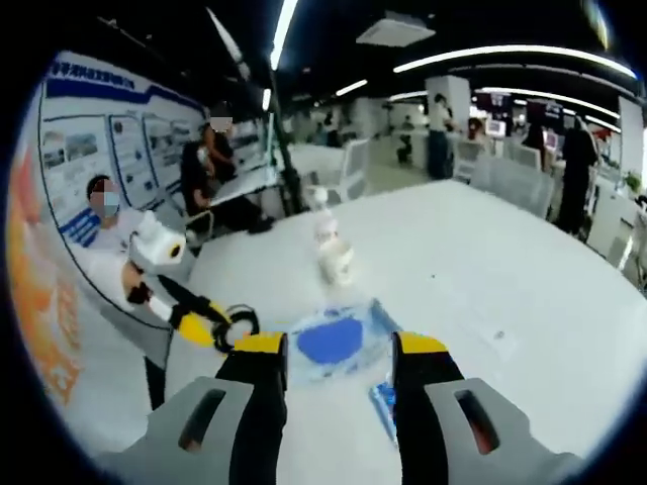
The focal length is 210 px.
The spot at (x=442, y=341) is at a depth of 28.7 cm.
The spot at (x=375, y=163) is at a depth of 461.6 cm.
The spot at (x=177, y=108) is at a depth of 256.1 cm.
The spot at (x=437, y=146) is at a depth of 302.5 cm.
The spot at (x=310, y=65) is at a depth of 333.0 cm.
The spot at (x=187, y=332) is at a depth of 18.9 cm.
